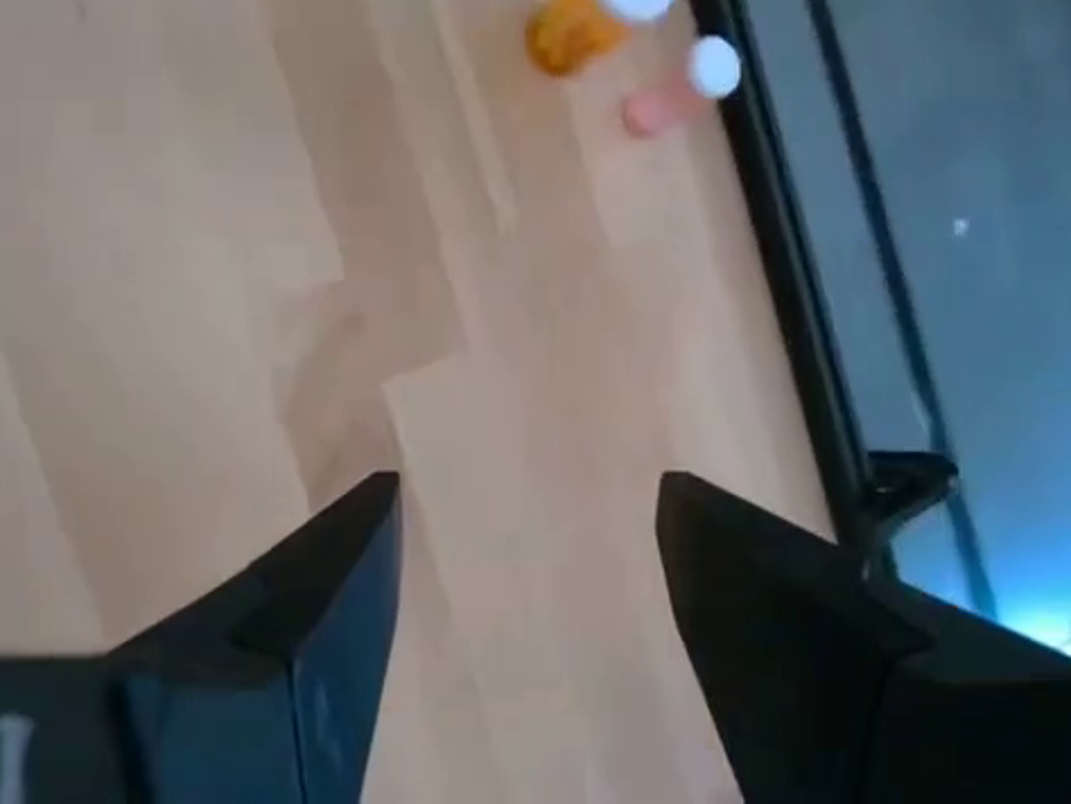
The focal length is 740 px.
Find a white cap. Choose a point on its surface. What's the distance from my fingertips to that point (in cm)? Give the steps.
Where the fingertips would meet: at (525, 522), depth: about 10.9 cm
White cap: at (715, 66), depth: about 33.9 cm
Ahead = object depth - fingertip depth = 33.9 - 10.9 = 23.0 cm
Right of the fingertips: about 11.1 cm
Down from the fingertips: about -17.2 cm
Total distance = sqrt(ahead^2 + right^2 + down^2) = sqrt(23.0^2 + 11.1^2 + (-17.2)^2) = 30.8 cm
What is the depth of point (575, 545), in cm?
36.8
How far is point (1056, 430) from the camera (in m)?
1.882
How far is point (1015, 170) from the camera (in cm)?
186.7
